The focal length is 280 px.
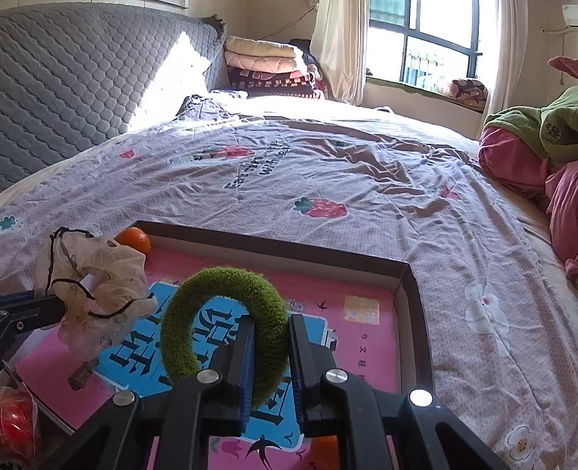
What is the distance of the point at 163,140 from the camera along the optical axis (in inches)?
24.36

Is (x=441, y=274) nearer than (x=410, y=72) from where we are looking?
Yes

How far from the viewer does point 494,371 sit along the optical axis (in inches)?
6.46

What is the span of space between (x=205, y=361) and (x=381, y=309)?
15.4 centimetres

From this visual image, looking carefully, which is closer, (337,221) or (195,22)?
(337,221)

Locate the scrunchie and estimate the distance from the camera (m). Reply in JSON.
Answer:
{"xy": [96, 292], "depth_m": 0.143}

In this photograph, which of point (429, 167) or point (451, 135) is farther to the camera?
point (451, 135)

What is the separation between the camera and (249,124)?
2.554 ft

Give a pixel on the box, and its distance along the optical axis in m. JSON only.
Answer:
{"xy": [276, 247], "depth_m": 0.270}

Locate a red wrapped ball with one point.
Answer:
[6, 423]

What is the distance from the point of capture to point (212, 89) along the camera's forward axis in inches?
56.51

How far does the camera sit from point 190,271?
0.263 metres

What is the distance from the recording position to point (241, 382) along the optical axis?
0.069 metres

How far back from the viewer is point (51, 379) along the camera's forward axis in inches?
5.19

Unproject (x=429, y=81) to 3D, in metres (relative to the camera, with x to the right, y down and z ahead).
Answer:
(1.711, -1.875, 2.642)

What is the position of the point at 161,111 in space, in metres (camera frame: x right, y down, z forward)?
(-0.548, -0.555, 1.033)

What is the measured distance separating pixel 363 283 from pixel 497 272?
21.0 centimetres

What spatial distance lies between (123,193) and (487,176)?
898 millimetres

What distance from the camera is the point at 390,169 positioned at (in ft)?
1.760

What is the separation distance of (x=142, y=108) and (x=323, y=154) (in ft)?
2.642

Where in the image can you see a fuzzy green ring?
[226,323]
